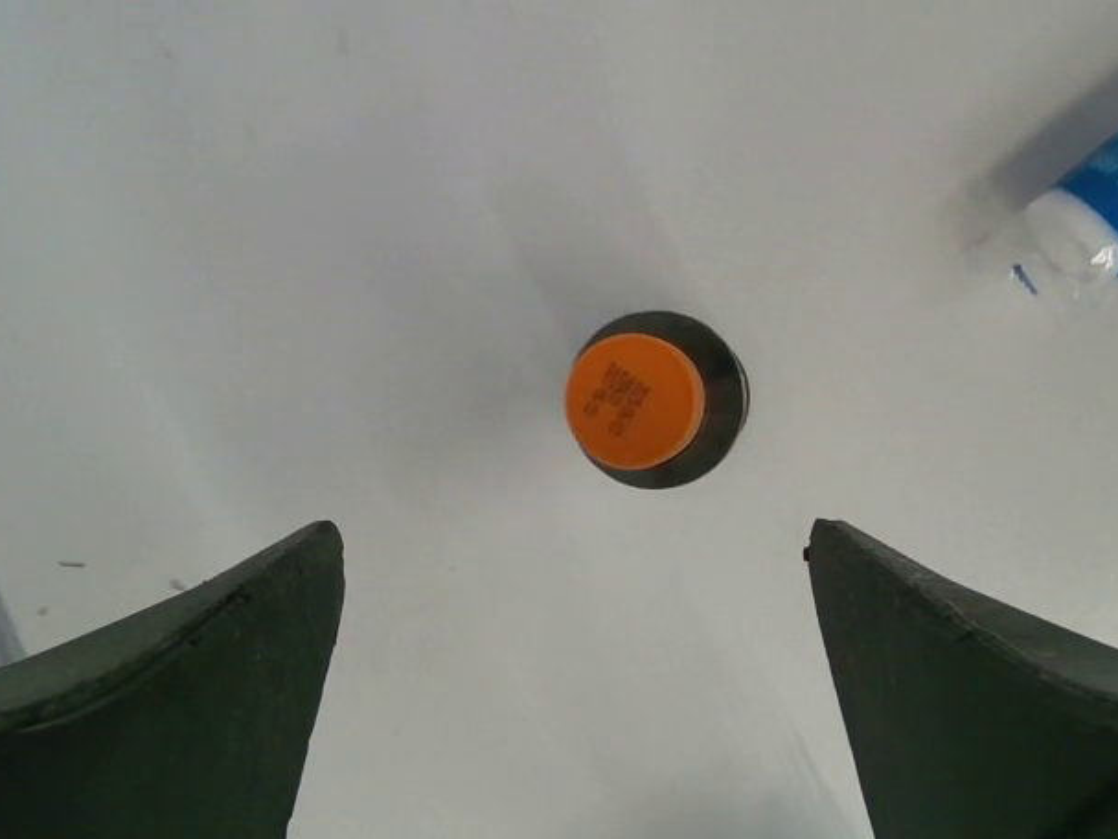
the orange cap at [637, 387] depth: 16.4 cm.
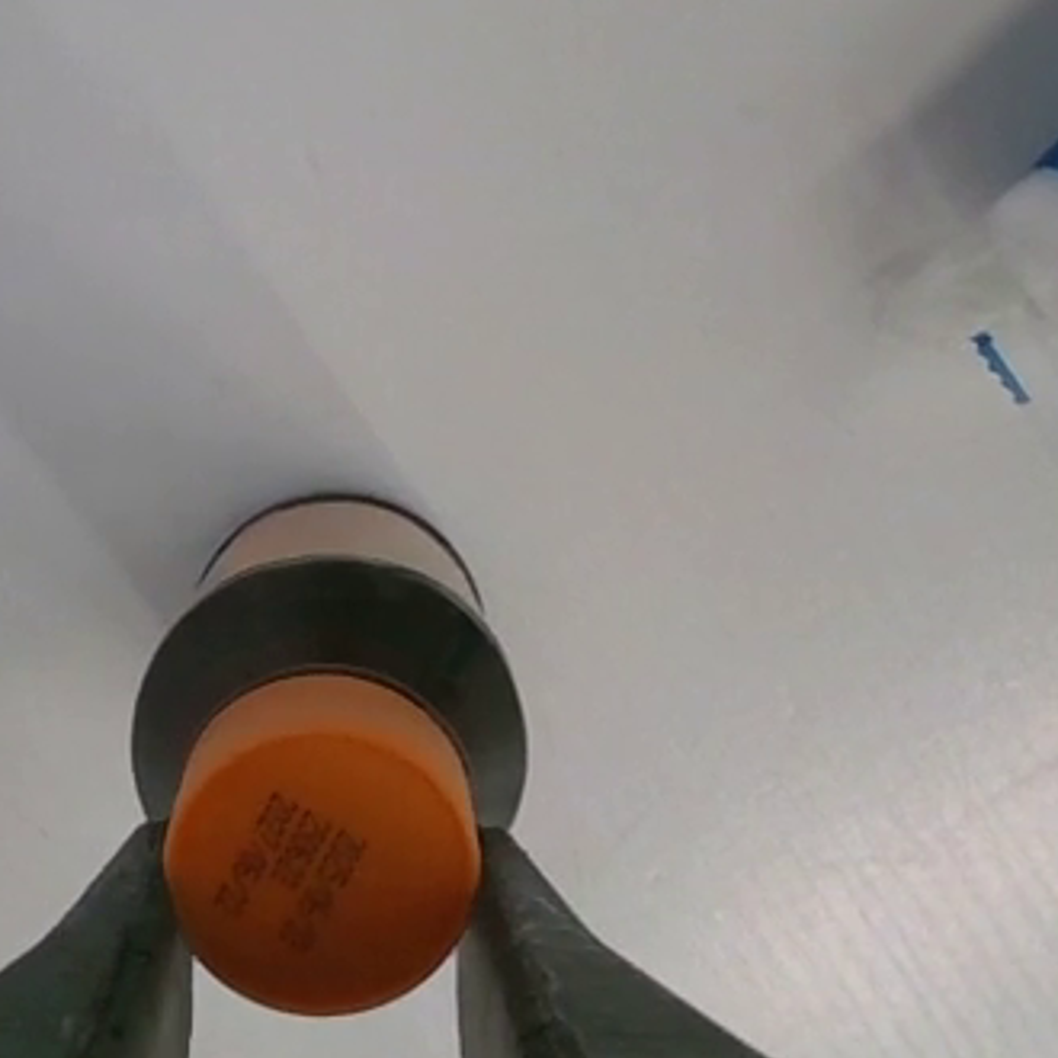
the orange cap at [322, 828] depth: 11.9 cm.
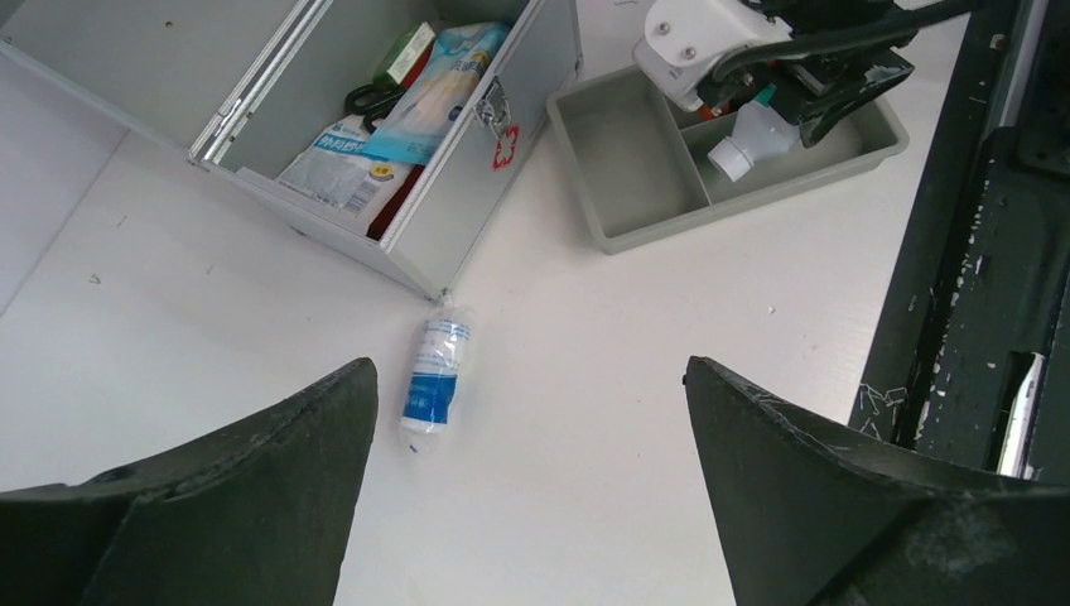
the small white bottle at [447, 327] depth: 39.8 cm.
